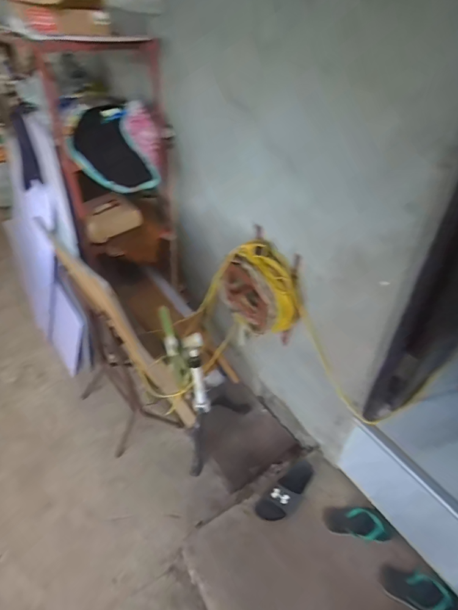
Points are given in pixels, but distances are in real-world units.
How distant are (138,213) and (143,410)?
903 mm

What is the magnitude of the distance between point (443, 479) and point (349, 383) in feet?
1.250

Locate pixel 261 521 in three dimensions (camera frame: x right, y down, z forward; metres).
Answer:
(0.115, 0.763, 1.307)

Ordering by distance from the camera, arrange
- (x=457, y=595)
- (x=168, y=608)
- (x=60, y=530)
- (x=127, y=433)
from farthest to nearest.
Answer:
(x=127, y=433) > (x=60, y=530) > (x=168, y=608) > (x=457, y=595)

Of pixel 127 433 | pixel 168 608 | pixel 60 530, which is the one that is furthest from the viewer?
pixel 127 433

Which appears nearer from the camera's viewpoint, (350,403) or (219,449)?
(350,403)

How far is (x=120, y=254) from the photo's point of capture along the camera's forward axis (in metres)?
1.670

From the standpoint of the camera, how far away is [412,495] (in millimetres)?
1135

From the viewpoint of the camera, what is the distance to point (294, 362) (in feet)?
4.774

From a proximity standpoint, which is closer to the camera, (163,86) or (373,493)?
(373,493)

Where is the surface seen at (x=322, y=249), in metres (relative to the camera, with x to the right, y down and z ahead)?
(0.316, -0.190, 1.262)

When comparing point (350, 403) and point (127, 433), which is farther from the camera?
point (127, 433)

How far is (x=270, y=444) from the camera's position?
5.589ft

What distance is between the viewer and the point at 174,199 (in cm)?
159.4

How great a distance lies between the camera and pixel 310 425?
5.094 feet

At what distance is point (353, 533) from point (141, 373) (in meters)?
1.043

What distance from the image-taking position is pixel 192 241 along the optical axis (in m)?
1.649

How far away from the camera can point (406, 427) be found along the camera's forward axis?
4.017 feet

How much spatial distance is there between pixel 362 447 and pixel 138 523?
91.4 centimetres

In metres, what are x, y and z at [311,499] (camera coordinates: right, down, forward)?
(0.303, 0.714, 1.360)

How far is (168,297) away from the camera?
72.62 inches

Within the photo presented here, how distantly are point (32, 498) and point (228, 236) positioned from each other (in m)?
1.324

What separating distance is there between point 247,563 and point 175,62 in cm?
181.7
